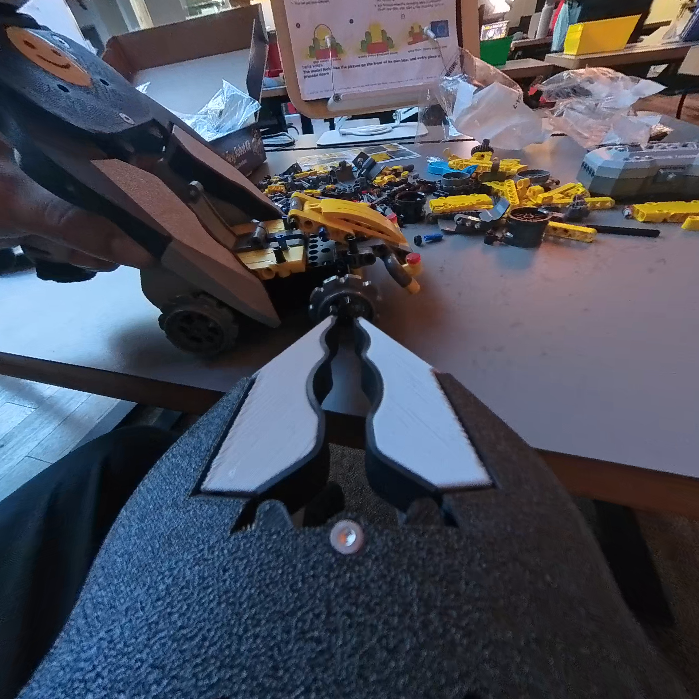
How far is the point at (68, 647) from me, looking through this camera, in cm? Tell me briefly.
From the viewpoint of this photo, the point at (68, 647) is 4.3 centimetres away.
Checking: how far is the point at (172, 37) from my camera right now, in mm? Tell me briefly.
The point at (172, 37) is at a depth of 586 millimetres.
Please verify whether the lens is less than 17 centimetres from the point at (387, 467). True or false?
True
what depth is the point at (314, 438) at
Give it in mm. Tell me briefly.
Looking through the camera, the point at (314, 438) is about 74 millimetres away.
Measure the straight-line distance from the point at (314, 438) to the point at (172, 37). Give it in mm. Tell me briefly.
Straight-line distance, the point at (314, 438) to the point at (172, 37): 892 millimetres.
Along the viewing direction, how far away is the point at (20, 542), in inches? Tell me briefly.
In camera coordinates, the point at (20, 542) has a depth of 8.0 inches.
